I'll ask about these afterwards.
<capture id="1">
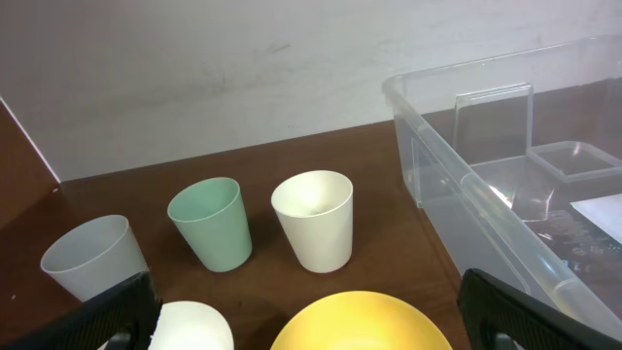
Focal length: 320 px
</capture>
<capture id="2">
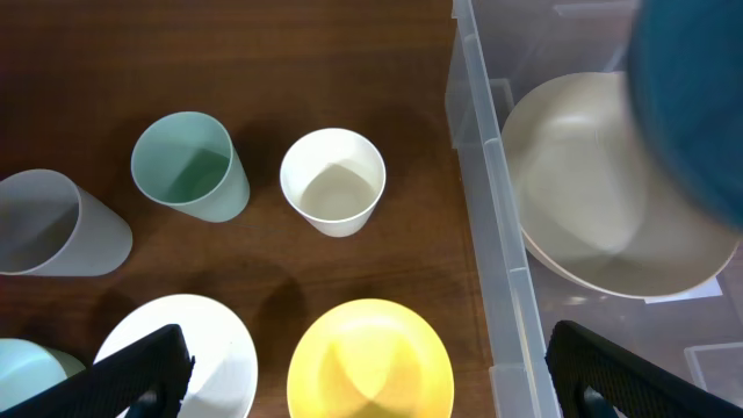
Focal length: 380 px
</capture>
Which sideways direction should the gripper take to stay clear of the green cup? right
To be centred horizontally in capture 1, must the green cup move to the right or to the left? right
